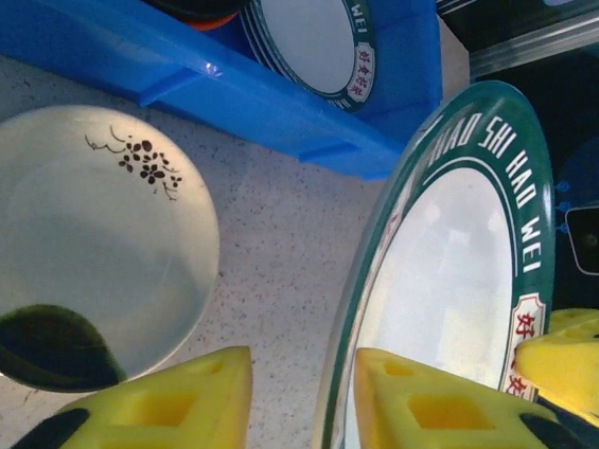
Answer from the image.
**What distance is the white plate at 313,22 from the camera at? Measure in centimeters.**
About 38.3 cm from the camera.

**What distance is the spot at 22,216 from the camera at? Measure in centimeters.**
About 20.6 cm from the camera.

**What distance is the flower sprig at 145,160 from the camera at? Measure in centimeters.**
About 25.3 cm from the camera.

